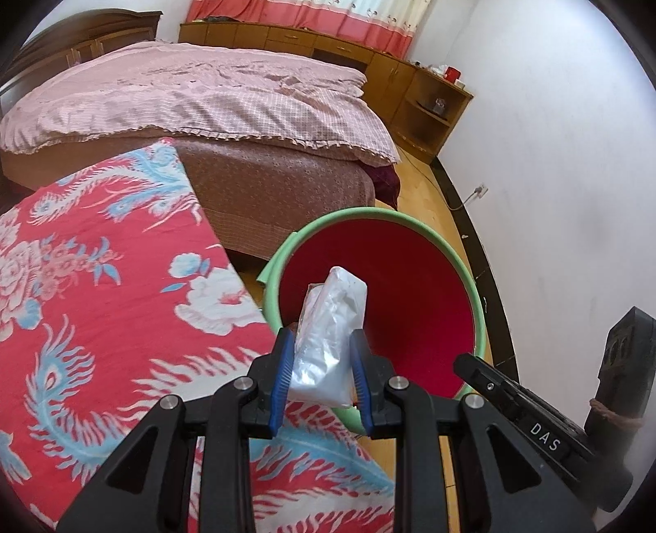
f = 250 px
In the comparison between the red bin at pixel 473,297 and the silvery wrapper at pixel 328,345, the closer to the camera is the silvery wrapper.
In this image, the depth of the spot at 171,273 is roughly one hundred fifty-nine millimetres.
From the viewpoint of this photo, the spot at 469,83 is one thousand four hundred fifty-six millimetres away.
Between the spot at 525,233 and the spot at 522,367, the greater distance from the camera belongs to the spot at 525,233.
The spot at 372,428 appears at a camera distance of sixty-six millimetres.
